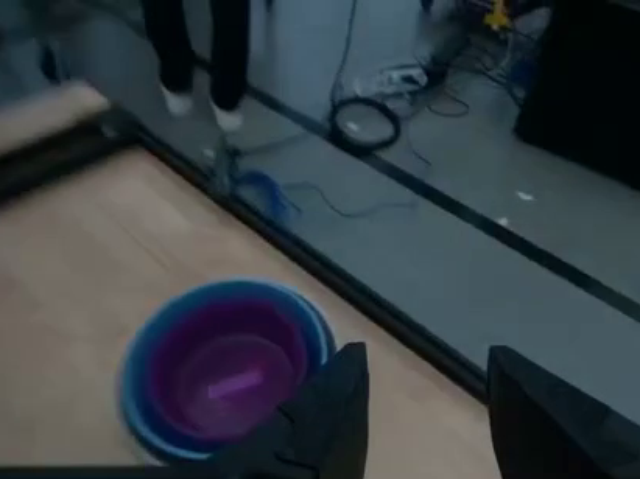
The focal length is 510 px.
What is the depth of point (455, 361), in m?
0.485
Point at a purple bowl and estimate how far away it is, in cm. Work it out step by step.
Location: (229, 356)
Opposite edges: (164, 419), (283, 316)
Size in the image = √((283 − 164)² + (419 − 316)²) = 157 px
Actual size ≈ 12.0 cm
Depth = focal length × actual size / size in the image = 510 × 12.0 / 157 = 39.0 cm
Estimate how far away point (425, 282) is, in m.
1.505
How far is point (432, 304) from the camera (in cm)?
145.0
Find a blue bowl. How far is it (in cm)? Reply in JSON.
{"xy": [170, 444], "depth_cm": 34.9}
